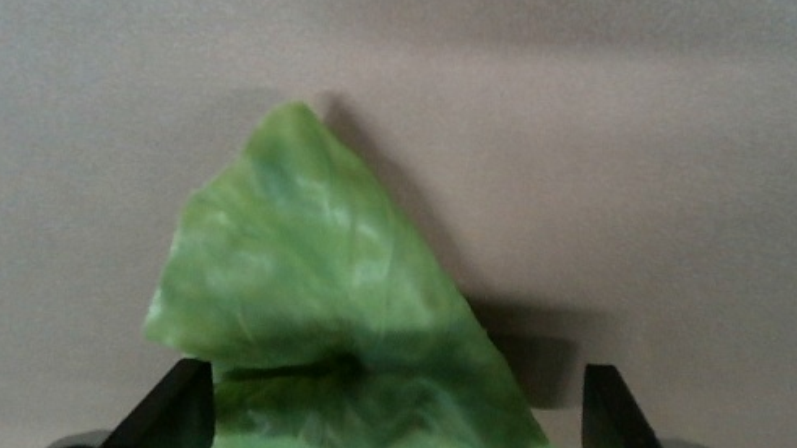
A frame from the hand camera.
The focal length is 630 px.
the lettuce at [346, 328] L-R distance from jaws: left: 0.9 cm
EE vertical move in image to aim at the lettuce at [346, 328]: up
